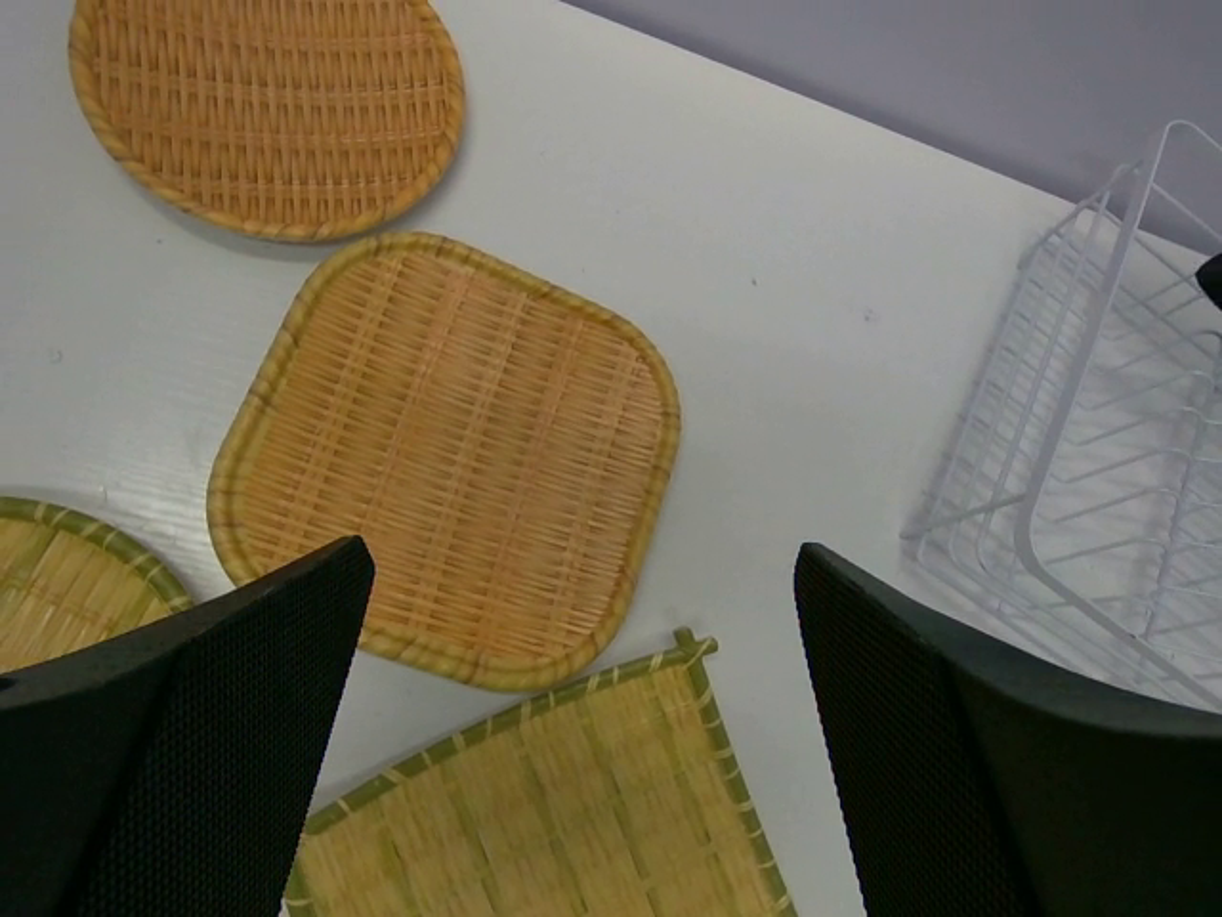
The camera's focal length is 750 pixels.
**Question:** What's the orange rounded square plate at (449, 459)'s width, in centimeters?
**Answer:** 20.3 centimeters

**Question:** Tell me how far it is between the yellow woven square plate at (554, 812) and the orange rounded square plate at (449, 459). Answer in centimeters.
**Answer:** 17.7 centimeters

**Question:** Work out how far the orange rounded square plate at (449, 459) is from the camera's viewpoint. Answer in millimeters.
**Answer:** 369 millimeters

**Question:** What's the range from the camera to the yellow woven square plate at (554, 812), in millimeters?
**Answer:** 354 millimeters

